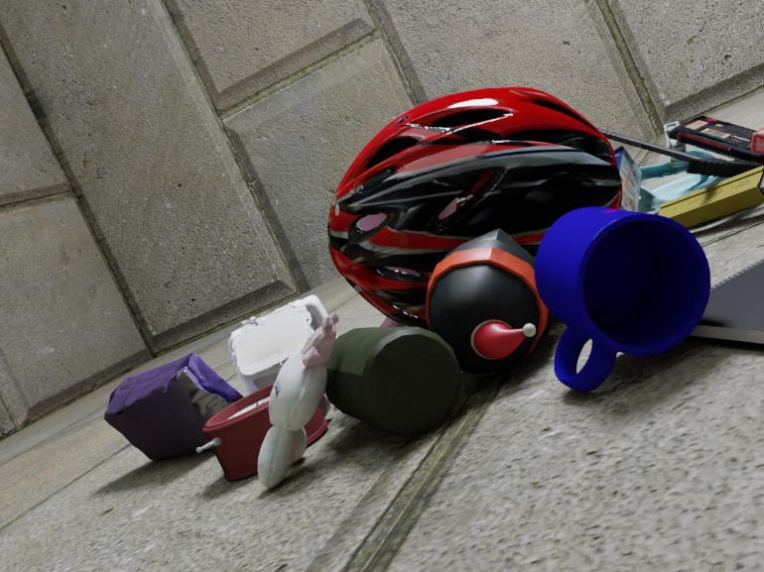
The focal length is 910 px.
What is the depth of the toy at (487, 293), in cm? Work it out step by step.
Opposite edges: (491, 231), (491, 373)
Actual size ≈ 10.5 cm
Size in the image = 373 − 231 = 142 px
Distance from the camera = focal length × actual size / size in the image = 910 × 10.5 / 142 = 67.3 cm
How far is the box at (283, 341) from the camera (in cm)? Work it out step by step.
Opposite edges: (231, 360), (328, 313)
Actual size ≈ 11.0 cm
Size in the image = √((328 − 231)² + (360 − 313)²) = 108 px
Distance from the camera = focal length × actual size / size in the image = 910 × 11.0 / 108 = 92.7 cm
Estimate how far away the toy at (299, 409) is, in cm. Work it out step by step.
Opposite edges: (327, 316), (268, 489)
Actual size ≈ 13.3 cm
Size in the image = √((327 − 268)² + (489 − 316)²) = 183 px
Distance from the camera = focal length × actual size / size in the image = 910 × 13.3 / 183 = 66.1 cm
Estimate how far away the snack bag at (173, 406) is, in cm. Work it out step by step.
Opposite edges: (208, 365), (133, 446)
Actual size ≈ 11.4 cm
Size in the image = √((208 − 133)² + (446 − 365)²) = 110 px
Distance from the camera = focal length × actual size / size in the image = 910 × 11.4 / 110 = 94.3 cm
